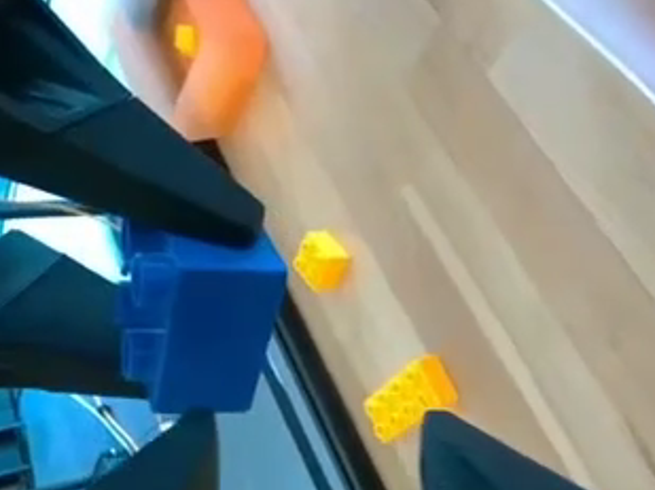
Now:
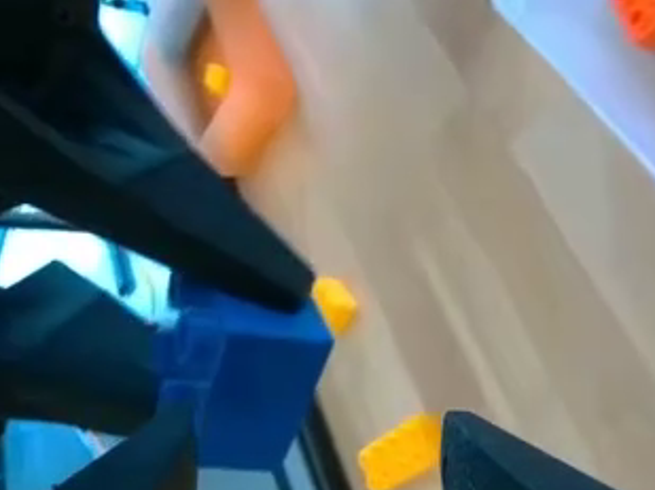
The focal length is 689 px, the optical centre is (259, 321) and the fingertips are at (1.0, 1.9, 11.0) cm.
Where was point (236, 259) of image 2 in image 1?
[181, 198]
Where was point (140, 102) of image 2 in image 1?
[72, 53]
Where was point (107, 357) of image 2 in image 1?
[69, 317]
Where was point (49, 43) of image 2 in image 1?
out of view
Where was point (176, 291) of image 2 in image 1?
[128, 239]
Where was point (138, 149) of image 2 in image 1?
[75, 99]
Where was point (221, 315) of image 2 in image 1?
[173, 256]
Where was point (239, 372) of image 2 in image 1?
[196, 311]
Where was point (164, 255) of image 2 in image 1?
[110, 204]
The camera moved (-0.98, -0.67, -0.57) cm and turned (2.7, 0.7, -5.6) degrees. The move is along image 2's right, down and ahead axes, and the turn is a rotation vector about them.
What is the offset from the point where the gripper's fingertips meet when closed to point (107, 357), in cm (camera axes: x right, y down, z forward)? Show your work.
Same point in image 1: (69, 317)
Lens distortion: small
Without the rotation = (69, 317) rotated by (-2.7, -0.7, 5.6) degrees = (60, 330)
Disparity in x = 60 - 107 = -47 px
Pixels from centre = 60 - 259 = -199 px
Depth = (focal length * move right - pixels from centre * move ahead) / disparity = (689 * (-0.98) - (-199) * (-0.57)) / (-47) = (-675.22 - 113.43) / (-47) = -788.65 / (-47) = 16.8 cm
Right of the camera = (x - centre x) * depth / focal length = (107 - 259) * 16.8 / 689 = -3.7 cm
Down from the camera = (y - centre y) * depth / focal length = (357 - 321) * 16.8 / 689 = 0.9 cm
Offset = (right, down, depth) - fingertips = (-3.7, 0.9, 16.8) - (1.0, 1.9, 11.0) = (-4.7, -1.0, 5.8) cm
Between the fingers? no
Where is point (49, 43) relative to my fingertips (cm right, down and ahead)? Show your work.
Same point in image 1: out of view, so can't triangulate
Estimated depth ≈ 14.0 cm
Right of the camera = (x - centre x) * depth / focal length = (49 - 259) * 14.0 / 689 = -4.3 cm
Down from the camera = (y - centre y) * depth / focal length = (43 - 321) * 14.0 / 689 = -5.6 cm
Offset = (right, down, depth) - fingertips = (-4.3, -5.6, 14.0) - (1.0, 1.9, 11.0) = (-5.3, -7.5, 3.0) cm
Between the fingers? no
